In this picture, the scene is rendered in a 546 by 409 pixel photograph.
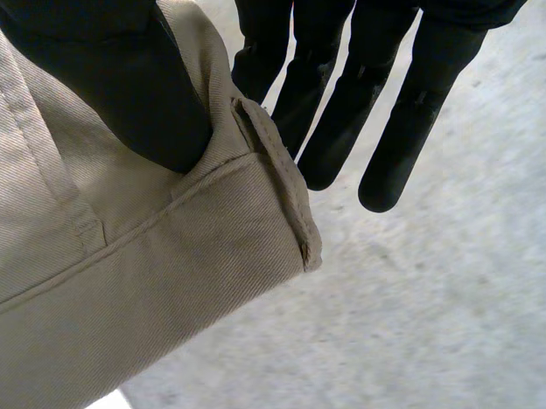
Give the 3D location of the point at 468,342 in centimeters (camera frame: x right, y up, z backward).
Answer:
(33.9, -23.9, -59.7)

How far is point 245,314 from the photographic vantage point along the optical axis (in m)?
0.684

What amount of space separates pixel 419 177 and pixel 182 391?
2.049 ft

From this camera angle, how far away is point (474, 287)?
61.3 cm

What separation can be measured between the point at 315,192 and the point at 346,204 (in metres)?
0.068

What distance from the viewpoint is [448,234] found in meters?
0.640

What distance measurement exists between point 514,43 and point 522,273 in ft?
1.467

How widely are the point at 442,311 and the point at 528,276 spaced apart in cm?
15.9

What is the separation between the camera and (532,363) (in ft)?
1.878

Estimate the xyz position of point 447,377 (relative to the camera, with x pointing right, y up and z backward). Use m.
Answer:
(0.300, -0.299, -0.593)

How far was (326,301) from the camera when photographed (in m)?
0.660

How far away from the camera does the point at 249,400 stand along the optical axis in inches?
25.51

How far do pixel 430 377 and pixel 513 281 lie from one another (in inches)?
8.72

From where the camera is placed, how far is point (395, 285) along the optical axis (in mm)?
642

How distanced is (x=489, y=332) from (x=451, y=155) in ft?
1.066

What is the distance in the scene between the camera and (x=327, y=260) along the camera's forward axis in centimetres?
67.7

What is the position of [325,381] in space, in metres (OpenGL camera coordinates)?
(0.095, -0.323, -0.630)

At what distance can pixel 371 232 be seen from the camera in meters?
0.671
